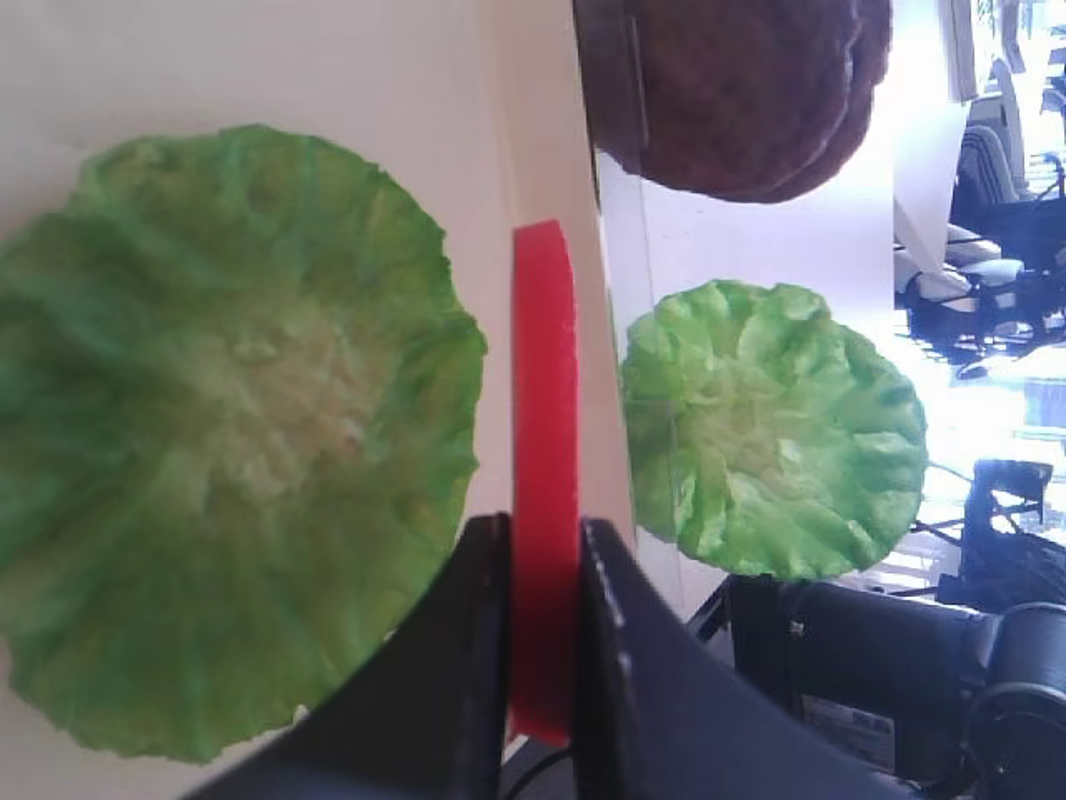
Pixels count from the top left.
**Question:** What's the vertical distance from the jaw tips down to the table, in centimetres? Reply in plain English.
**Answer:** I'd estimate 9 centimetres.

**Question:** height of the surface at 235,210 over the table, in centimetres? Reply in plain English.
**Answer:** It's 2 centimetres up.

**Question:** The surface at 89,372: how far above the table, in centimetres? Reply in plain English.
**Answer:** It's 2 centimetres up.

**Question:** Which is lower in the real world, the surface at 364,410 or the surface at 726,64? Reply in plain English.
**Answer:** It's the surface at 364,410.

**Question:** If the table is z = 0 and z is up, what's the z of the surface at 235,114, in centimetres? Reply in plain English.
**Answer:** It's 0 centimetres up.

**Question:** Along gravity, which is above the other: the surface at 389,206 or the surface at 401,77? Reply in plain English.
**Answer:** It's the surface at 389,206.

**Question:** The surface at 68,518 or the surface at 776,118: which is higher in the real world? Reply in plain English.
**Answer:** The surface at 776,118 is higher.

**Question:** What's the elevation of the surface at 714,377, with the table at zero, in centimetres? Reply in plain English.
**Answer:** Its height is 3 centimetres.

